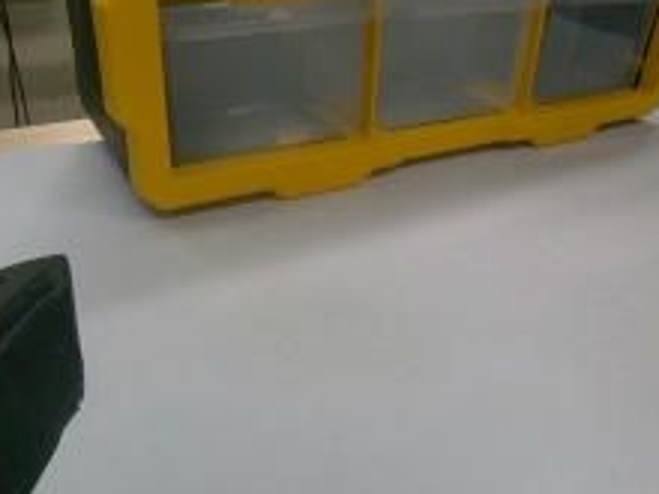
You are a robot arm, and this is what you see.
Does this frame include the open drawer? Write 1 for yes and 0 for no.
0
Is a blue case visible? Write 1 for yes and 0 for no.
0
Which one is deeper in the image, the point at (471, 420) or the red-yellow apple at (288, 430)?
This photo doesn't show any red-yellow apple.
For this image, determine the depth of the organizer at (127, 106). Report lengths in meters. Round it.
0.29 m.
How far off is the point at (19, 205) from whoever took this picture? Report lengths in meters. Round it.
0.34 m.
